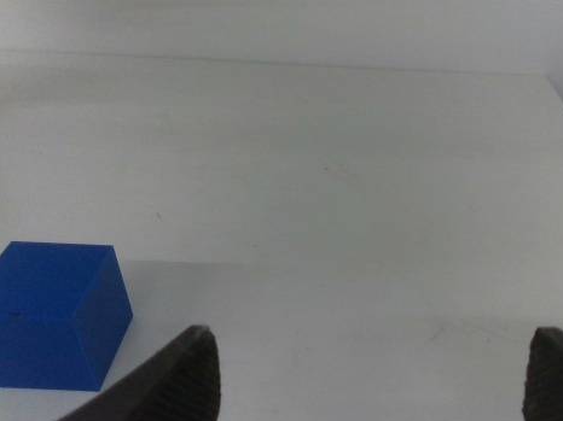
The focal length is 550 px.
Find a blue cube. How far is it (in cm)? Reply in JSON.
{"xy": [48, 316], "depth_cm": 23.8}
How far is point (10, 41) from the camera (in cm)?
61.0
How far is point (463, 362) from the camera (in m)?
0.290
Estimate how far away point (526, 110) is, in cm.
55.1
